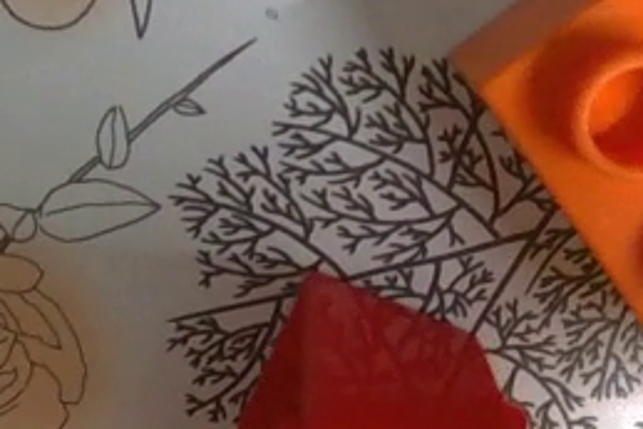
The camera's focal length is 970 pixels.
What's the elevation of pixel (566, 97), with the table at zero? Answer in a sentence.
Its height is 0.8 inches.
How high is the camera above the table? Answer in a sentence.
The camera is at 3.6 inches.
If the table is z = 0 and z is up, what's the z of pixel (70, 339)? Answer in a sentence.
It's 0.0 inches up.
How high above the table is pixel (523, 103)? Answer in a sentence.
Its height is 0.7 inches.
